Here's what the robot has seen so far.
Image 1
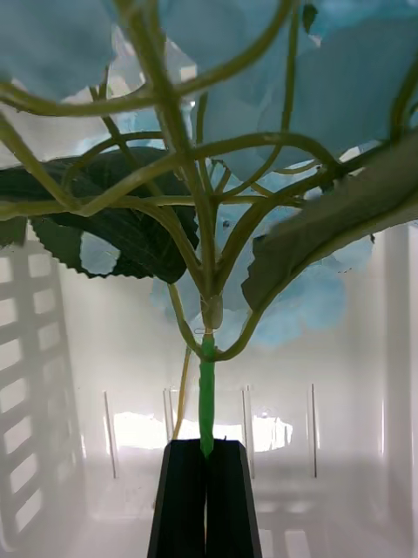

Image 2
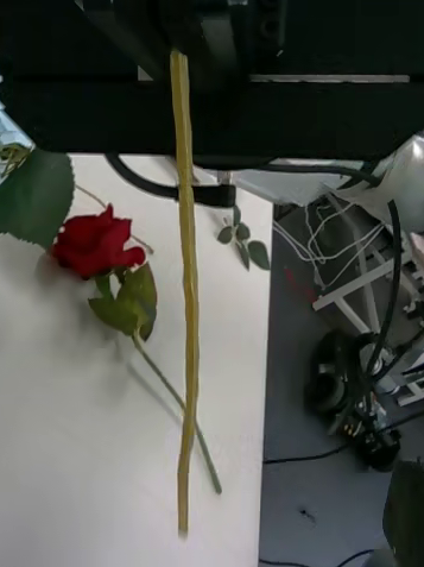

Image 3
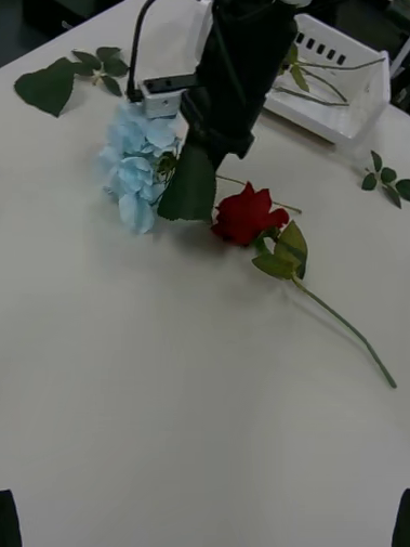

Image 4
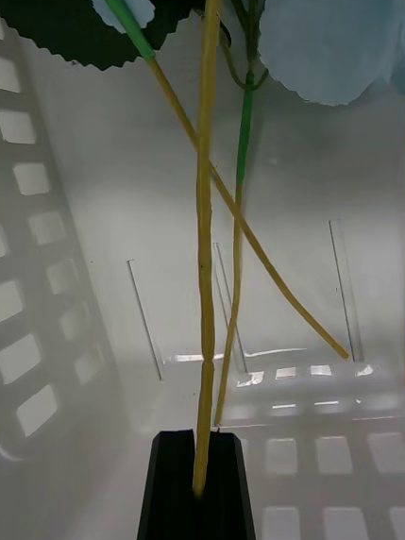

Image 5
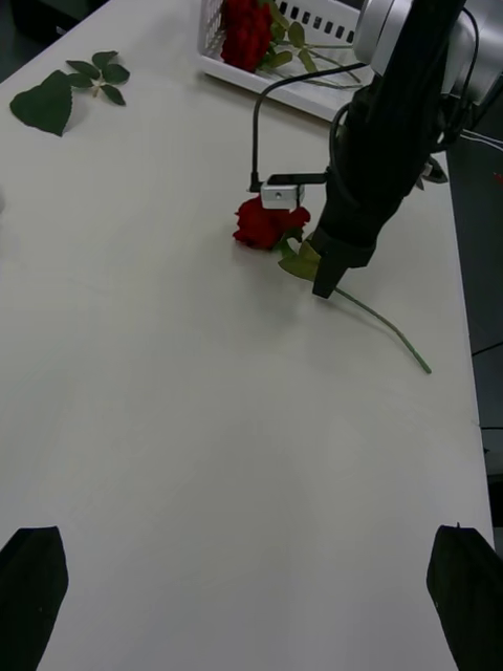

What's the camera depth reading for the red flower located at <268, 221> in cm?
48.5 cm
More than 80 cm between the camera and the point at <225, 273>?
No
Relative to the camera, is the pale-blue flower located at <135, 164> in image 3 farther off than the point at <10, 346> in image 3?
Yes
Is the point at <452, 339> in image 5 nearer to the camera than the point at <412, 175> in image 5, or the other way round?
The point at <412, 175> in image 5
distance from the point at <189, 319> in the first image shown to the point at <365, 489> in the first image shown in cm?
18.4 cm
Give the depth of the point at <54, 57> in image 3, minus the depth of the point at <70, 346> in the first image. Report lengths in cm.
42.1 cm
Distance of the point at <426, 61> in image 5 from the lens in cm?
29.9 cm
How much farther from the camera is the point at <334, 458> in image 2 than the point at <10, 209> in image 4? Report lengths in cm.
210.6 cm
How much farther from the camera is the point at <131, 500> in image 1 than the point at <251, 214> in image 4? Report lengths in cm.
9.1 cm
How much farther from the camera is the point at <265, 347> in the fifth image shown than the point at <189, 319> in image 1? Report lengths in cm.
19.9 cm
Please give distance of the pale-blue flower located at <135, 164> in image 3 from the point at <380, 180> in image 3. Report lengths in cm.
52.1 cm
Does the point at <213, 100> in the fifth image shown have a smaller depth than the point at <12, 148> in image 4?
No
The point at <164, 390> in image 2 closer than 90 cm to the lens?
Yes
